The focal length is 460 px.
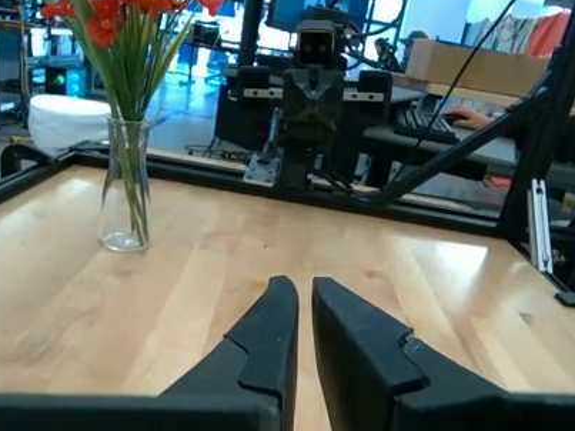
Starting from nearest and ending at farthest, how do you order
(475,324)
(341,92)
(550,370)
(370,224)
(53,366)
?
(53,366)
(550,370)
(475,324)
(341,92)
(370,224)

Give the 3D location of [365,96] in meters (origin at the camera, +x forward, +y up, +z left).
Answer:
(0.579, 0.146, -0.095)

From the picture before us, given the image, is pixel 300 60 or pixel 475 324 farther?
pixel 300 60

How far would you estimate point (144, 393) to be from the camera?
1.041 ft

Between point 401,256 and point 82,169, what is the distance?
50.3 cm

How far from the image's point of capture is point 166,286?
17.82 inches

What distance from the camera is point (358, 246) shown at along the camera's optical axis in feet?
2.084

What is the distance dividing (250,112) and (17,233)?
1.006 feet

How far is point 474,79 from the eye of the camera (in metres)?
2.012

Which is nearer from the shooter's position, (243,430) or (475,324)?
(243,430)

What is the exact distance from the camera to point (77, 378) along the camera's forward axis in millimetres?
316

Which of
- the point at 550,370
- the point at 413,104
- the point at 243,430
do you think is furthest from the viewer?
the point at 413,104

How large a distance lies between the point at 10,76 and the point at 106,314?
4.164 meters

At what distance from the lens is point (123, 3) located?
40.4cm

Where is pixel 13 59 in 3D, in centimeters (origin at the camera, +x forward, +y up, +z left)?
(373.0, 130.4, 228.7)

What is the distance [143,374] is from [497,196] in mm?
801

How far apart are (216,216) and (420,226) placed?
0.334 m

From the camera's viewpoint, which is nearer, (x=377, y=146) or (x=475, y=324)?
(x=475, y=324)

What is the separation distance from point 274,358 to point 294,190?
0.690 m

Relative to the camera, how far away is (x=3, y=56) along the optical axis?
11.854 ft

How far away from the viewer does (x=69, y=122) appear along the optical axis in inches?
95.00

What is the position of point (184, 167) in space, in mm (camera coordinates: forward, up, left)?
(779, 81, 175)

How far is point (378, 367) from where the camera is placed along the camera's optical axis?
0.216 feet
